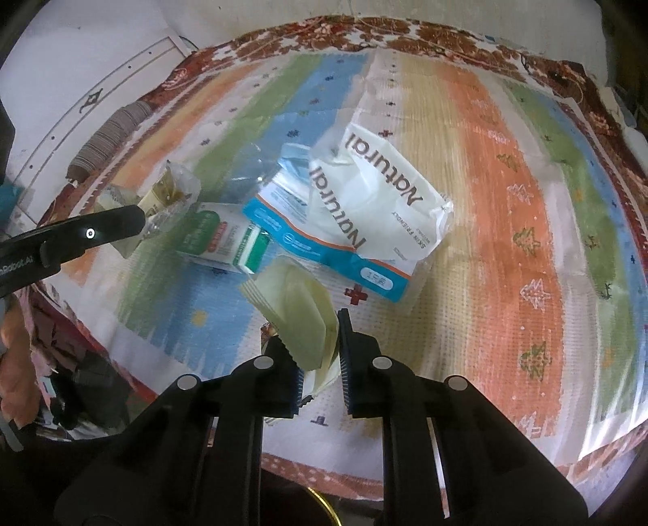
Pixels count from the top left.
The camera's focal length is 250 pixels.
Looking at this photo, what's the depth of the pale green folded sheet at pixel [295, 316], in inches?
3.6 in
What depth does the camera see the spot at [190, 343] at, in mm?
212 mm
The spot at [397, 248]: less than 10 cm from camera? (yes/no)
no
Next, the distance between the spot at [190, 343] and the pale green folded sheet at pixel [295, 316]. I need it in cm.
18.2 cm
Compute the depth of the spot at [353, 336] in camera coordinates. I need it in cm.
9.7 cm
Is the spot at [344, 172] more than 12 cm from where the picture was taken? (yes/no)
yes
